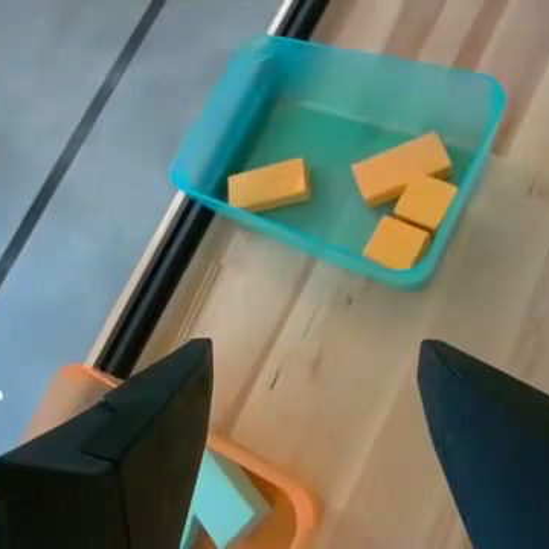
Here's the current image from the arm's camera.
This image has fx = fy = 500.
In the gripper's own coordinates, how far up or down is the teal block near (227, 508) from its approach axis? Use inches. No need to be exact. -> Down: 7 in.
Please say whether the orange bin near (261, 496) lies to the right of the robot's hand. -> No.
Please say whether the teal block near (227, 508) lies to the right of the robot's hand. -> No.
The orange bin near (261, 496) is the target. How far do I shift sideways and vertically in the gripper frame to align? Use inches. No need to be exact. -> Left: 1 in, then down: 7 in.
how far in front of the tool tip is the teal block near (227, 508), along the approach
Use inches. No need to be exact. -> 5 in.
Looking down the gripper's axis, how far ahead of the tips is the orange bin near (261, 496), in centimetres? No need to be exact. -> 14 cm.
